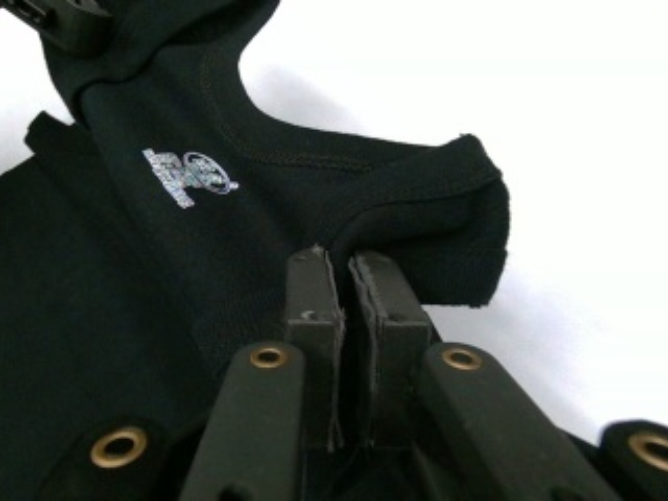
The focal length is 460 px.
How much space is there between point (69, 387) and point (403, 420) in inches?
7.59

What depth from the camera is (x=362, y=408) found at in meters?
0.085

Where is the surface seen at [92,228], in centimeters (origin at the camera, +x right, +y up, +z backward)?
(-14.1, 1.3, -25.2)

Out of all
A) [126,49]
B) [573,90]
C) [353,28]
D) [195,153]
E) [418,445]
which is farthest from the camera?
[353,28]

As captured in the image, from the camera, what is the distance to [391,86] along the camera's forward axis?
0.288 meters

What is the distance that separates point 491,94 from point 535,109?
0.026 m

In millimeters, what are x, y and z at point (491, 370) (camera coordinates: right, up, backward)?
(23, -18, -69)

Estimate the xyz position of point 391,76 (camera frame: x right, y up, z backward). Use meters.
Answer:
(0.036, 0.111, -0.292)

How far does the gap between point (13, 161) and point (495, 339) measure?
318 mm

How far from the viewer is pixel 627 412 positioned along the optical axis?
0.612ft

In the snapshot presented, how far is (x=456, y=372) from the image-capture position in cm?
6.8

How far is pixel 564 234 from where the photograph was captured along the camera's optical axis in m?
0.226

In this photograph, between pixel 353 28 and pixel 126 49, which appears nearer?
pixel 126 49

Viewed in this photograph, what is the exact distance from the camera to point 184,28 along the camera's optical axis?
17.4 cm

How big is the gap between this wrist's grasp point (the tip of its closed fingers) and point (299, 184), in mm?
25

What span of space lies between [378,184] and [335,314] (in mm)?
34

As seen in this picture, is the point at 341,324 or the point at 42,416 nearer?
the point at 341,324

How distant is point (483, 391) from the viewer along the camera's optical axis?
0.064 m

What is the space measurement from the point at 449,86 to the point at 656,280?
5.95 inches

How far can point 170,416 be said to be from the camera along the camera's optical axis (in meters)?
0.196

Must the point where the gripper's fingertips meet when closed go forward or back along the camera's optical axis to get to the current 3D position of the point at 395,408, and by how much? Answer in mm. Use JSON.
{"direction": "back", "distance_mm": 33}

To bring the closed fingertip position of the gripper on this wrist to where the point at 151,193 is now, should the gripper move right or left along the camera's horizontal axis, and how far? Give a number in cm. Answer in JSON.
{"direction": "left", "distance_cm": 5.2}

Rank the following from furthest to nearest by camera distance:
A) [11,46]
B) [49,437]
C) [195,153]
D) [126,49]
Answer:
[11,46], [49,437], [126,49], [195,153]

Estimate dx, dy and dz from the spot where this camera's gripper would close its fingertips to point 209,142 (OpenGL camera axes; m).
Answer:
(-0.039, 0.042, -0.034)

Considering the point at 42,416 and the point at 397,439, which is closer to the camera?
the point at 397,439

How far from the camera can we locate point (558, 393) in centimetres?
19.1

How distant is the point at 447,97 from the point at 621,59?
102 mm
